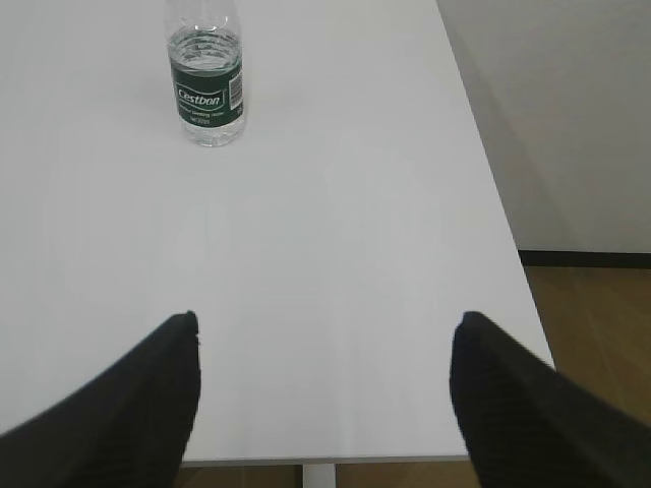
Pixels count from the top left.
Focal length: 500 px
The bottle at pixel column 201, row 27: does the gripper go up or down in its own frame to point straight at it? up
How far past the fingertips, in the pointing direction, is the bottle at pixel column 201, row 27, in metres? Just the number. 0.296
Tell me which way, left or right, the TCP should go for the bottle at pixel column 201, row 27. left
